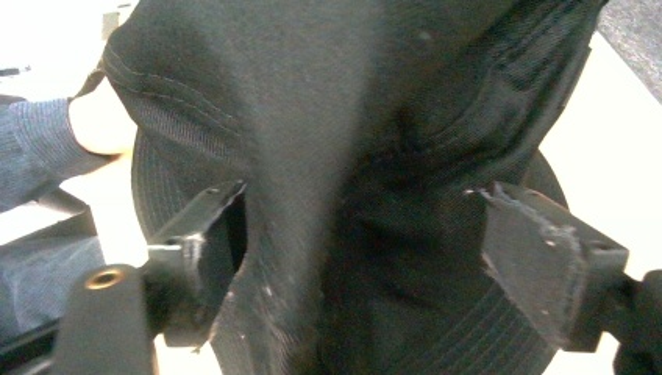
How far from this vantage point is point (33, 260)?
1.296 ft

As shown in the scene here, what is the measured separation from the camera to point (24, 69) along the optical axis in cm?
112.4

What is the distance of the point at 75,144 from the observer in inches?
12.52

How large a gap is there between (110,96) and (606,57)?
0.530 metres

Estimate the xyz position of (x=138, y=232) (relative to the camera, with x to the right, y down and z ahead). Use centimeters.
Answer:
(-20.3, 4.7, 35.7)

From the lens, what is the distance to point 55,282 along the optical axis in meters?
0.376

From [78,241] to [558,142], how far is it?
1.878ft

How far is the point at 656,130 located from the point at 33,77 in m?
1.559

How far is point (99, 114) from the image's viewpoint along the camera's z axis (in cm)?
31.3

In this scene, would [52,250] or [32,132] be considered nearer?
[32,132]

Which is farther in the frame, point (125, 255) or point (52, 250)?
point (52, 250)

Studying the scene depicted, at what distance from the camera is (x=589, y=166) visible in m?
0.356

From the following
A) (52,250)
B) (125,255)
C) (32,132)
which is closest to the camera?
(32,132)

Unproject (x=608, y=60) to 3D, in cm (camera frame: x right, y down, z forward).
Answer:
(31.7, -14.5, 38.5)

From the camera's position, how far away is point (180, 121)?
16.6 centimetres

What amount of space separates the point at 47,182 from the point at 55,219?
29.5 centimetres

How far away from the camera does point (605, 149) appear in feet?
1.185

